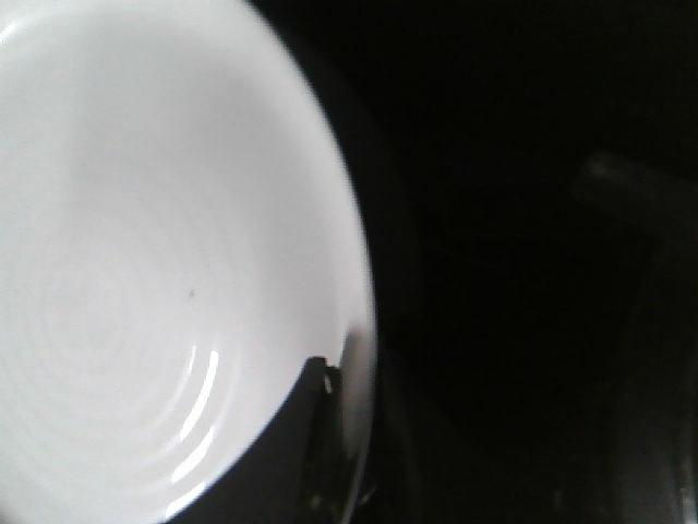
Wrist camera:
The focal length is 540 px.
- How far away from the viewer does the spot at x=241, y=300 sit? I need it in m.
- 0.137 m
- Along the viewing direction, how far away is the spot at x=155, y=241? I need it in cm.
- 14.4 cm
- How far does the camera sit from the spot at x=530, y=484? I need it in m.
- 0.121 m
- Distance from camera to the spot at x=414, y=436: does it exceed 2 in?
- yes
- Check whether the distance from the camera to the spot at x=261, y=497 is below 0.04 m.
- no
